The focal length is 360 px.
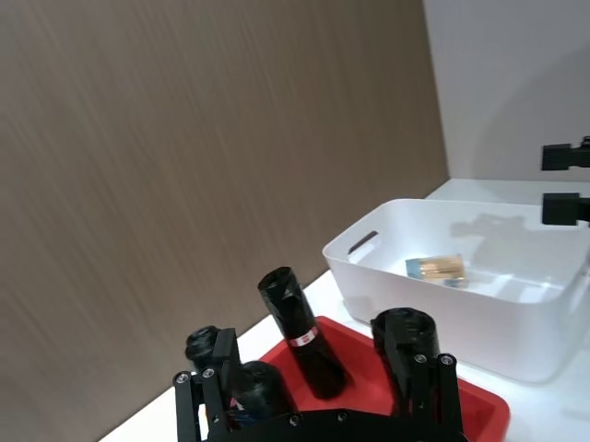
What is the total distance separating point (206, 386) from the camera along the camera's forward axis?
0.15 meters

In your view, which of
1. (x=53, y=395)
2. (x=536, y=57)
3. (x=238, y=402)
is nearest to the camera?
(x=238, y=402)

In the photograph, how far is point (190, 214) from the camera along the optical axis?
0.52 m

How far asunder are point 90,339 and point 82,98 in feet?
0.97

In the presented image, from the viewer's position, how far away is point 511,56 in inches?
27.33

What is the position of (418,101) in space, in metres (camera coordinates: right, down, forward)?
(0.270, -0.255, 0.801)

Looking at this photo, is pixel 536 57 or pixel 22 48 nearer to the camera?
pixel 22 48

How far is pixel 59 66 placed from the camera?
1.328 feet

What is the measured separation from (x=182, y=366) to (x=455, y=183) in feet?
2.35

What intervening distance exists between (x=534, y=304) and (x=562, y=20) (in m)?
0.56

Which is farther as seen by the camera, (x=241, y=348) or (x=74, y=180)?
(x=241, y=348)

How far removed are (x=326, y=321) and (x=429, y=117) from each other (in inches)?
23.17

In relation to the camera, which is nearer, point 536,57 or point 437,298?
point 437,298

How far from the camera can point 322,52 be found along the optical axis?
62.7 cm

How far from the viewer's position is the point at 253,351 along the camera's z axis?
55.2cm

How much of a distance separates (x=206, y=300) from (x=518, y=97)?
0.70 m

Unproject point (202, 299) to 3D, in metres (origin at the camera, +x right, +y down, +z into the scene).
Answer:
(-0.141, 0.125, 0.544)

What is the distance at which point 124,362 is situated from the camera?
48.4cm

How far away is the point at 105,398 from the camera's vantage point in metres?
0.47

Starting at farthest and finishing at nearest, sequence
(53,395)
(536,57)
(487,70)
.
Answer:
(487,70) → (536,57) → (53,395)

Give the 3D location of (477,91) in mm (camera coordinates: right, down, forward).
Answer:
(388, -268, 773)

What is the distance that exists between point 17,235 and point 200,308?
25.1cm

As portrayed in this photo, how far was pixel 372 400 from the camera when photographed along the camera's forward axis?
0.40 meters
